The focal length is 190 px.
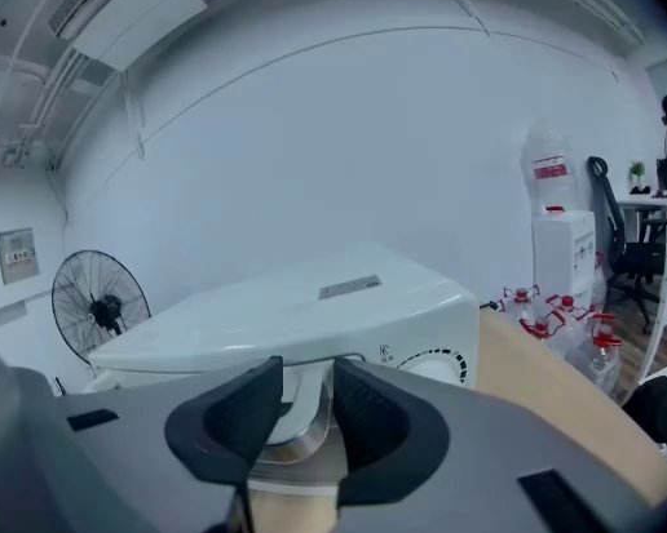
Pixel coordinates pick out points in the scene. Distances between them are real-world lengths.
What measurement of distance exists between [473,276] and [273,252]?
1106mm

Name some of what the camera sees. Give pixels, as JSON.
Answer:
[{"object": "door handle", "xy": [304, 421]}]

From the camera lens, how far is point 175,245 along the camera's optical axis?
102.1 cm

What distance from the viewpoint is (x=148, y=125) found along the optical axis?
0.86 meters

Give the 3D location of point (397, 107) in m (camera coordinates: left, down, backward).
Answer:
(-0.351, -0.810, -0.827)

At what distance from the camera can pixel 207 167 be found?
36.18 inches

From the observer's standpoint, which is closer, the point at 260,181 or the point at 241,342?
the point at 241,342

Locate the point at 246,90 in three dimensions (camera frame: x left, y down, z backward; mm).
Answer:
(477, -1035, -828)

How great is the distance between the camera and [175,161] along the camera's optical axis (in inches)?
36.01

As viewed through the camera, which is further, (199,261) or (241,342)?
(199,261)

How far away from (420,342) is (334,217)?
89.6 centimetres

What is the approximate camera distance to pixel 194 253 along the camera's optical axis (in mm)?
1022

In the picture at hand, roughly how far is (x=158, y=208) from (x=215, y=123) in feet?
2.25

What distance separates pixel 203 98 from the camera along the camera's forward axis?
2.736 ft

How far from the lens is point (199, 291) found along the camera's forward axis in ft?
3.52

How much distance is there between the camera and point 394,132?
2.803 feet

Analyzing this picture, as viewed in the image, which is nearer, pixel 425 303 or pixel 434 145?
pixel 425 303

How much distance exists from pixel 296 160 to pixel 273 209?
28.1cm
